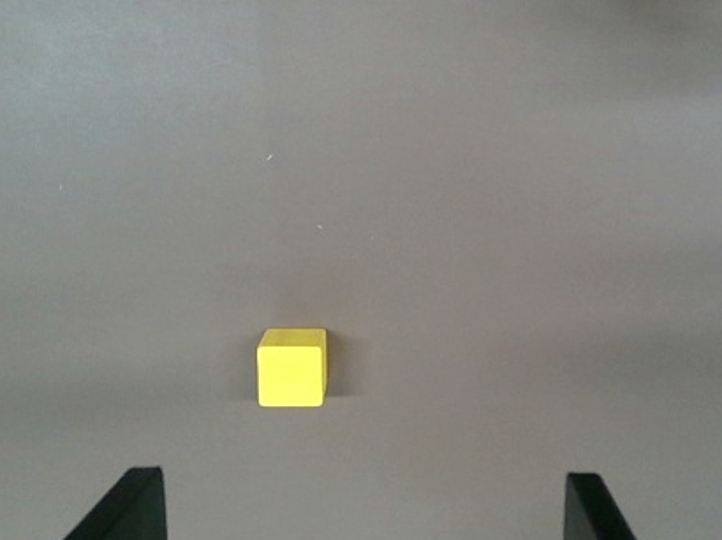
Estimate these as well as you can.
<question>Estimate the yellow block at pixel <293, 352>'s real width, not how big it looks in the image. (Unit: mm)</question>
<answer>I'd estimate 53 mm.</answer>
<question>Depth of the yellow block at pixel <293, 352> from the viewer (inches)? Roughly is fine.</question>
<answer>21 in.</answer>
